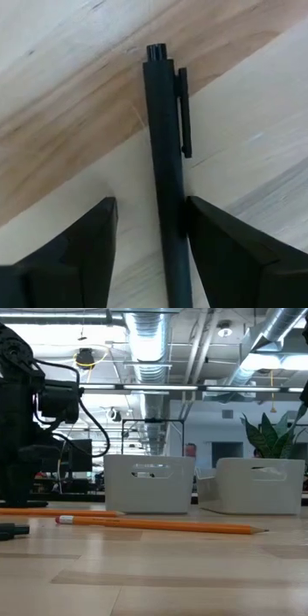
pointing at the pen seen at x=166, y=175: required horizontal and vertical move
0.004 m right; 0.018 m up.
